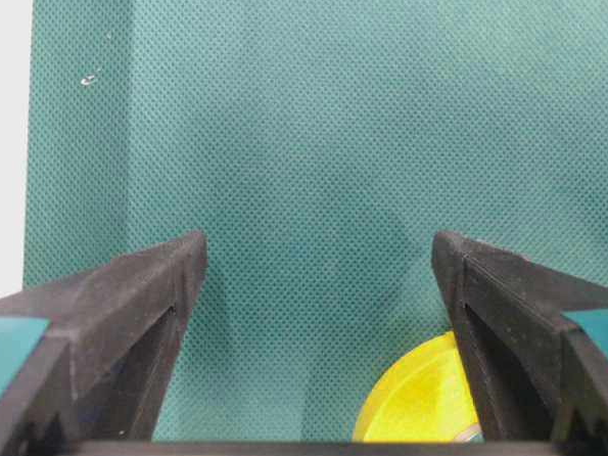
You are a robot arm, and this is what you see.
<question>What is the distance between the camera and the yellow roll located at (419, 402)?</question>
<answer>15.7 centimeters</answer>
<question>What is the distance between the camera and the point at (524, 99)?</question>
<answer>17.6 centimeters</answer>
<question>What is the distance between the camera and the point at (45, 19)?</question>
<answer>17.4 centimeters</answer>
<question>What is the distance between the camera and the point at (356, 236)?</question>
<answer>17.5 centimeters</answer>
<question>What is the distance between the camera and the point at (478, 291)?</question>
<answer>11.9 centimeters</answer>
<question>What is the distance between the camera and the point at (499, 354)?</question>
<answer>12.3 centimeters</answer>
